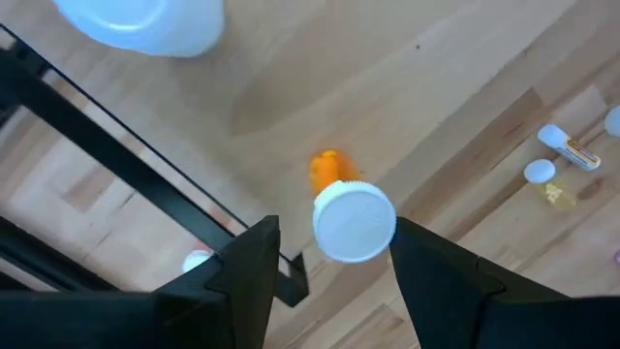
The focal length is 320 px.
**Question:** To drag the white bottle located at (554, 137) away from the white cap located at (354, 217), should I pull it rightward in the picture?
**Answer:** yes

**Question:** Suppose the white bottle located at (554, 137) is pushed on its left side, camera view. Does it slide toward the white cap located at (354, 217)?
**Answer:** no

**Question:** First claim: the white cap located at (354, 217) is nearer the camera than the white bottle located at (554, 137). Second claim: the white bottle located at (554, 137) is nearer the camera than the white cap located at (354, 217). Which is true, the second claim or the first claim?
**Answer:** the first claim

